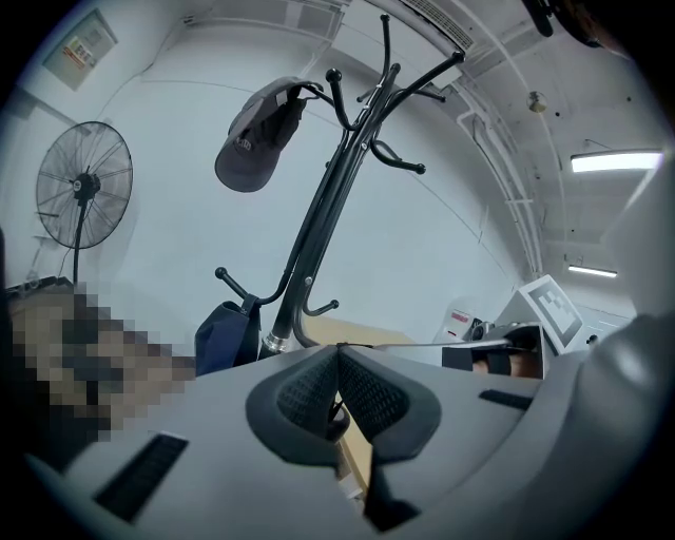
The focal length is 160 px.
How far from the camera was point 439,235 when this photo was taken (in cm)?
149.4

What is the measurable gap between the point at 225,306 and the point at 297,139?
1.21 metres

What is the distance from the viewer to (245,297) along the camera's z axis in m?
0.24

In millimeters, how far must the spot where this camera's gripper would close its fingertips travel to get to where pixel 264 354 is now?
210

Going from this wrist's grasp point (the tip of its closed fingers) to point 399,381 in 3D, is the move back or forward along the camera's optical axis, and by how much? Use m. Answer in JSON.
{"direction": "back", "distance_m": 0.049}

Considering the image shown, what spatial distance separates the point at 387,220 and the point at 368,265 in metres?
0.41

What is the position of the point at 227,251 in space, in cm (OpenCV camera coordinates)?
(-71.7, -10.7, 91.5)

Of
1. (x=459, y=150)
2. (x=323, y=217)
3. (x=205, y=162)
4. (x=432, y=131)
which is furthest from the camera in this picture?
(x=459, y=150)

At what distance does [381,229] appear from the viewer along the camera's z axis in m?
1.26

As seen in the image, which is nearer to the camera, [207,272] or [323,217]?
[323,217]

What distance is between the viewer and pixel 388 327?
4.749 feet

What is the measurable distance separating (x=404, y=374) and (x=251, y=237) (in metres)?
1.10

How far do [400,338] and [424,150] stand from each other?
1888mm

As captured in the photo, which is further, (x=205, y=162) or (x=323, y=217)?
(x=205, y=162)

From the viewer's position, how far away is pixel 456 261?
64.85 inches

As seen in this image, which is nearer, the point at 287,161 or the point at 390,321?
the point at 287,161

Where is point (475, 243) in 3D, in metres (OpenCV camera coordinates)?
(1.856, -0.338, 1.757)

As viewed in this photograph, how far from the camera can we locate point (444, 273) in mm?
1604

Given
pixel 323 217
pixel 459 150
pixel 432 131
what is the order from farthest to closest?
pixel 459 150 → pixel 432 131 → pixel 323 217

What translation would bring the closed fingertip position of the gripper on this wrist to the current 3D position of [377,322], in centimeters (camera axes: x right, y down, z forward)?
(35.0, 44.1, 128.1)

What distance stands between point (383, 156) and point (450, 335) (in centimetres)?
211.5

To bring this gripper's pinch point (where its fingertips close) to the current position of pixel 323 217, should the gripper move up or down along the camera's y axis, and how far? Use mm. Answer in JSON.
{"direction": "up", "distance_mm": 133}

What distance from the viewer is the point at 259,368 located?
6.9 cm

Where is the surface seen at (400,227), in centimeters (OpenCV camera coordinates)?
(54.5, -35.7, 131.9)

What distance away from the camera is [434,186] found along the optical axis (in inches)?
54.62

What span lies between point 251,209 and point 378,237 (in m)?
0.96

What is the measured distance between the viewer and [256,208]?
3.087 ft
